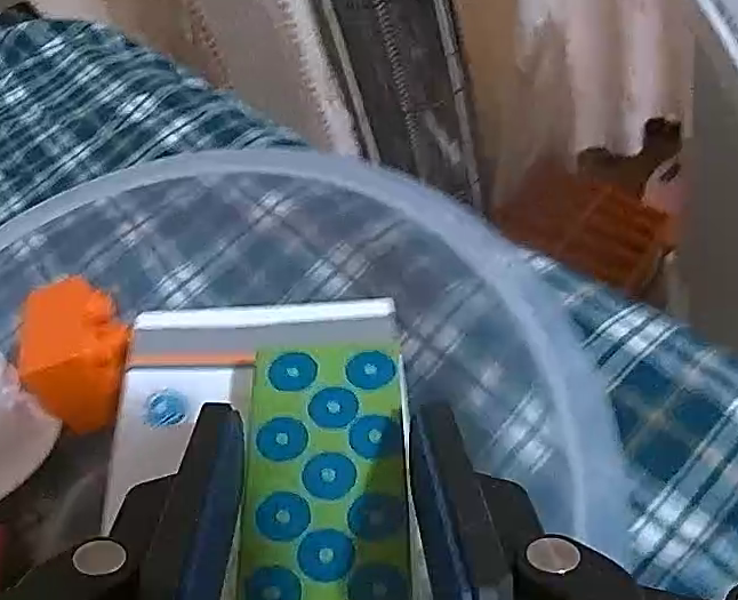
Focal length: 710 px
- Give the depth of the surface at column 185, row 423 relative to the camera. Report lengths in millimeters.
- Roughly 146 mm.
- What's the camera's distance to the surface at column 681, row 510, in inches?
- Roughly 5.3 in.
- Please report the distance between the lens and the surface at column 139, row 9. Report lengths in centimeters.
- Roughly 51.0 cm.
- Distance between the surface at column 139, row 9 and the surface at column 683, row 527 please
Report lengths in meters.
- Roughly 0.532 m.
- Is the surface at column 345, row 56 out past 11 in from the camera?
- Yes.
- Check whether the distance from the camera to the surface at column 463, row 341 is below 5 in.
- No.
